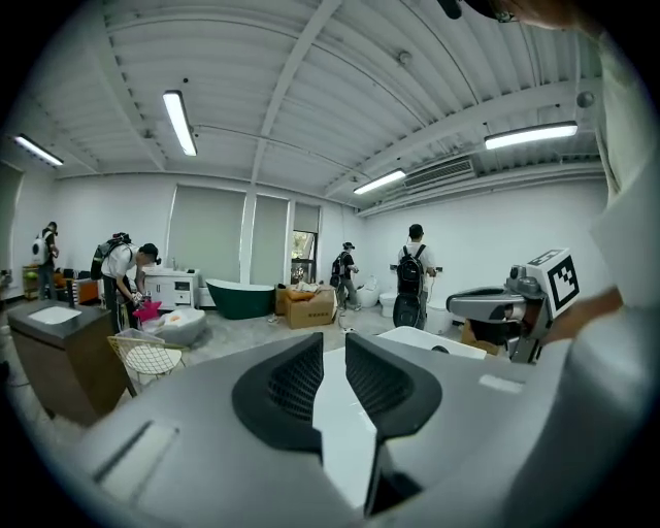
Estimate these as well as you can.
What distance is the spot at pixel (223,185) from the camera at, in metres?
Close to 2.56 m.
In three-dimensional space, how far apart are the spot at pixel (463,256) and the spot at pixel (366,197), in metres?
That's roughly 2.59 m.
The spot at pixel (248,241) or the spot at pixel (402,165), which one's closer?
Closer: the spot at pixel (402,165)
